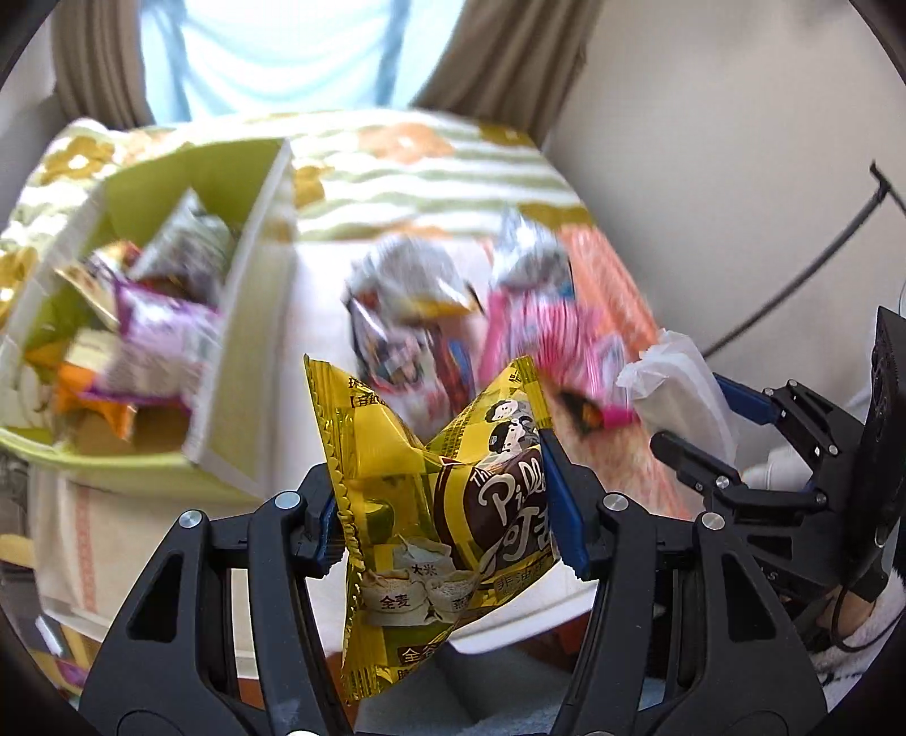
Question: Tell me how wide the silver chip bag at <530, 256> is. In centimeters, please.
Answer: 7.4 centimeters, roughly.

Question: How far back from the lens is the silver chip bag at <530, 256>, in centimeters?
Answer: Looks like 31.4 centimeters.

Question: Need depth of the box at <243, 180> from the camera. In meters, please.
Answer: Around 0.275 meters.

